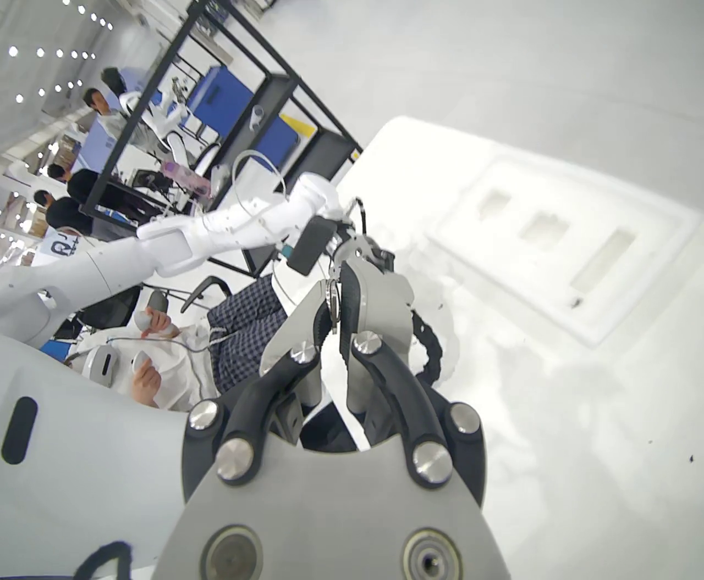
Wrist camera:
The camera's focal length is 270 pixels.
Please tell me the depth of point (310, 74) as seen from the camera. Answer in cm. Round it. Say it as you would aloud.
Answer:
Two hundred seventy centimetres
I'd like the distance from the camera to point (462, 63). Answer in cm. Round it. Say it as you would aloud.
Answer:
One hundred forty-five centimetres
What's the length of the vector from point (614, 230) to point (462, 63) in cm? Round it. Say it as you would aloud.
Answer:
One hundred sixty-nine centimetres
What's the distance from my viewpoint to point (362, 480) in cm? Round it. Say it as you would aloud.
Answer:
Five centimetres
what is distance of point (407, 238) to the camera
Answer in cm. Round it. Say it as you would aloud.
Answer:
Fifty-five centimetres
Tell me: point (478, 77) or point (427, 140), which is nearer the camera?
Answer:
Point (427, 140)
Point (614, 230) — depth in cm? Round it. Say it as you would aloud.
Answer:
Thirty-two centimetres
